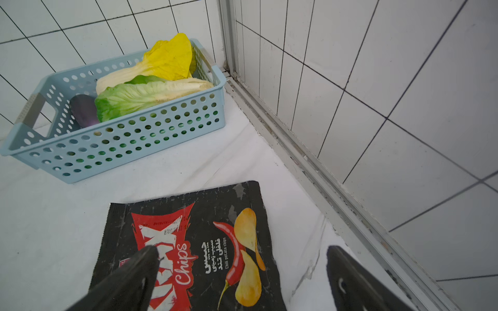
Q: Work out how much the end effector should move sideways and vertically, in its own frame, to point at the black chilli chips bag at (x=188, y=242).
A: Left 6.2 centimetres and down 8.2 centimetres
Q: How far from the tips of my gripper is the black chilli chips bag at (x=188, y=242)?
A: Roughly 12.5 centimetres
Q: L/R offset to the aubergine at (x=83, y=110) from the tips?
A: Left 28.8 centimetres
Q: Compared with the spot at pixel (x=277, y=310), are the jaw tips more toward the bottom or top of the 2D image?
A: Top
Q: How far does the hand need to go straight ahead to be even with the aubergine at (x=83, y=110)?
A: Roughly 24.9 centimetres
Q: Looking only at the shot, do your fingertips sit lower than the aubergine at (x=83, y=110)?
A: Yes
